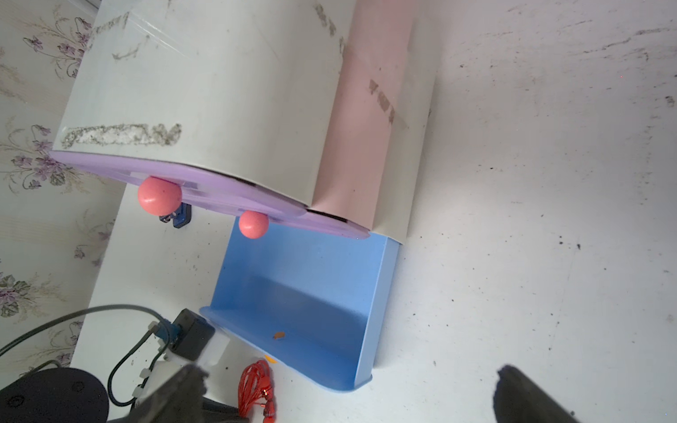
Operator: Estimate the distance between the camera and the surface at (635,199).
Robot: Approx. 22.1 cm.
Operator: Work out whether the surface at (583,110) or the surface at (10,391) is the more distant one.
Robot: The surface at (583,110).
Operator: I'd like to know which is nearer the camera: the surface at (597,187) or the surface at (343,355).
Robot: The surface at (597,187).
